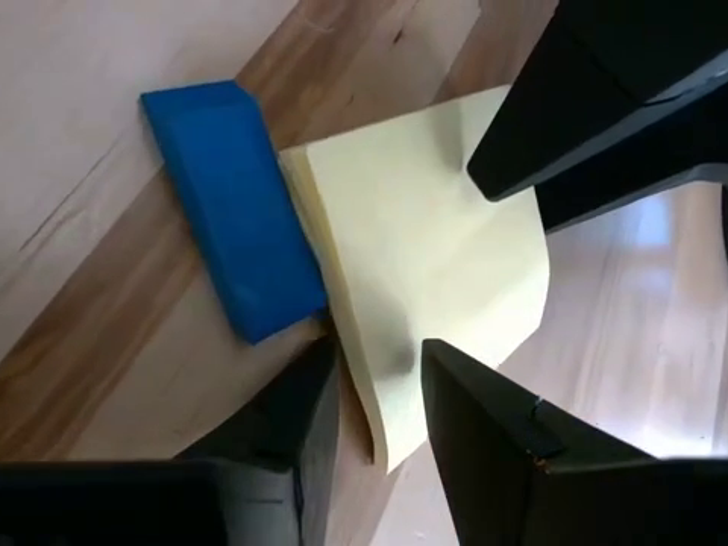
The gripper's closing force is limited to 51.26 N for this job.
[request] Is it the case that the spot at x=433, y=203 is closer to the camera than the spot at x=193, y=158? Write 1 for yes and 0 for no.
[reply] 0
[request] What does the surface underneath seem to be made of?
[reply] Light and brown wood
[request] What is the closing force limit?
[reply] The closing force limit is 51.26 N.
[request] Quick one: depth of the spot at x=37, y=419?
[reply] approximately 6.7 centimeters
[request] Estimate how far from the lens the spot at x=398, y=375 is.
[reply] approximately 11.2 centimeters
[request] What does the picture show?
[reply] Black gripper fingers surround a pad of pale yellow paper lying beside a blue block on a wooden surface.
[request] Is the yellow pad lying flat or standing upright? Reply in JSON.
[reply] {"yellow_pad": "lying flat"}
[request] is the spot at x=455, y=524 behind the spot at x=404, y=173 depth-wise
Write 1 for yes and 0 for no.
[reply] 0
